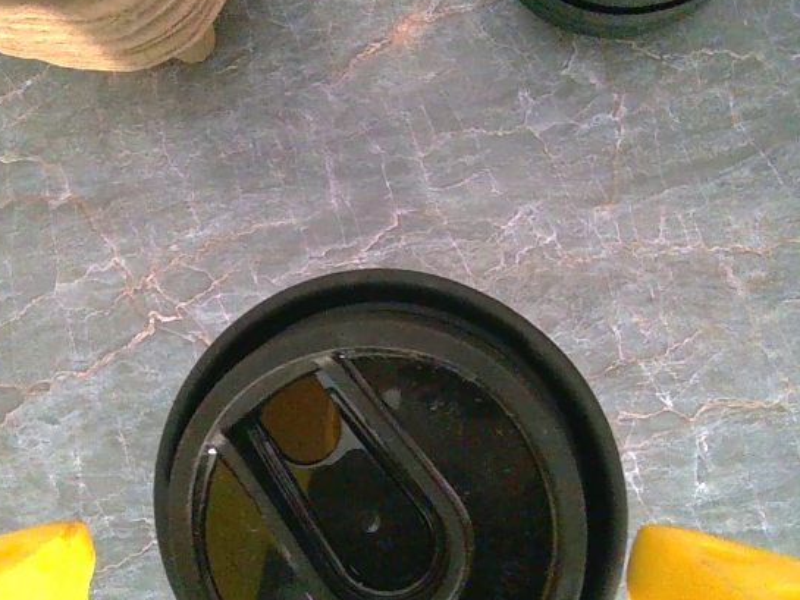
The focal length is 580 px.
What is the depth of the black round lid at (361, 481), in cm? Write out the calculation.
Actual span ≈ 8.4 cm
Endpoints: (156, 481), (621, 481)
Span in the image = 621 - 156 = 465 px
Distance from the camera = focal length × actual span / span in the image = 580 × 8.4 / 465 = 10.5 cm
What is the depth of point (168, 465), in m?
0.107
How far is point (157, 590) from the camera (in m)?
0.229
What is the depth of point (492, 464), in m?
0.092
